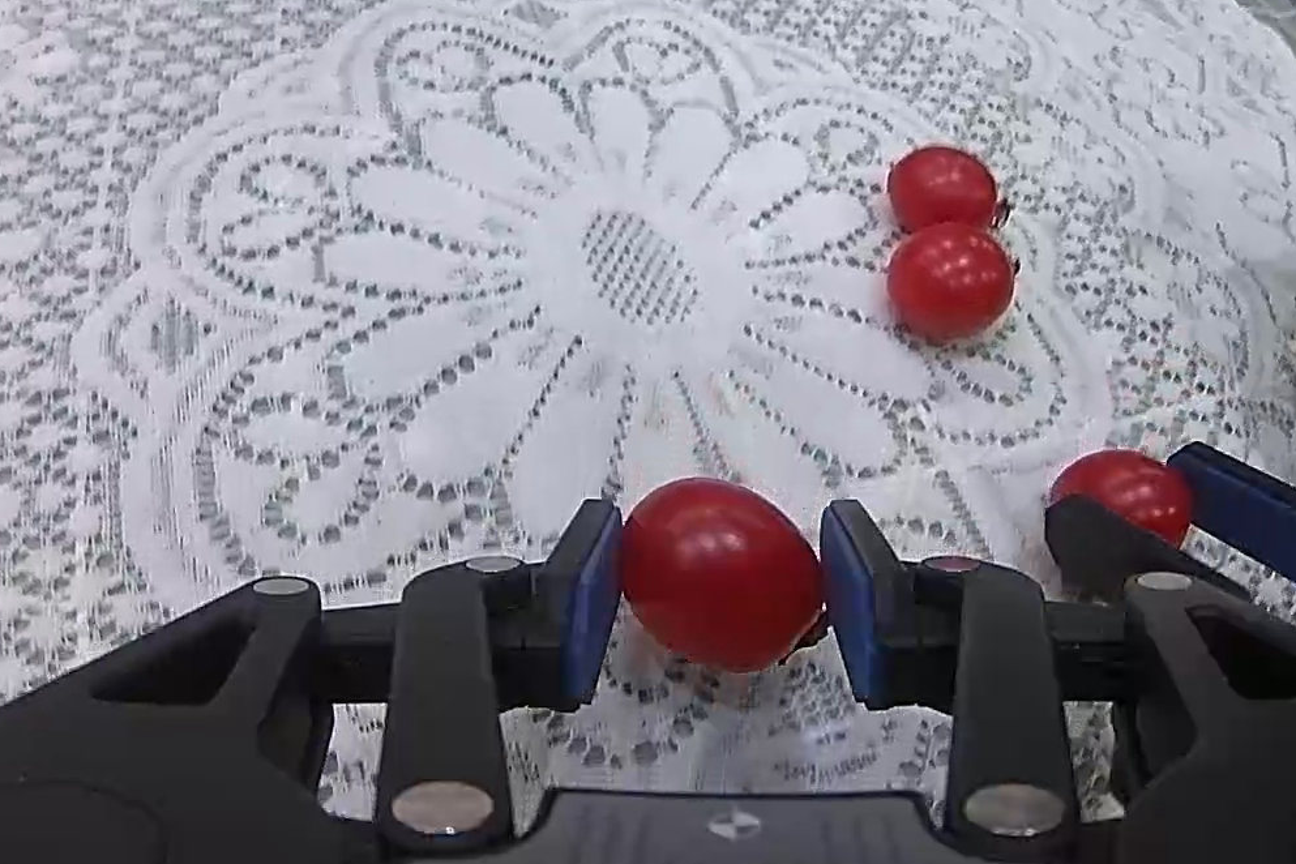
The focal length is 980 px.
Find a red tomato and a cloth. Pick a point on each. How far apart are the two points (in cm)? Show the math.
Red tomato: at (722, 572), depth ≈ 14.6 cm
Cloth: at (792, 303), depth ≈ 24.7 cm
Difference across the image ≈ 4.4 cm
Depth difference = 24.7 − 14.6 = 10.1 cm
Distance = √(difference across the image² + depth difference²) = √(4.4² + 10.1²) = 11.0 cm
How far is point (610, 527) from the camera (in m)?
0.143
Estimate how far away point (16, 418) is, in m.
0.162
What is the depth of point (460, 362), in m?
0.207
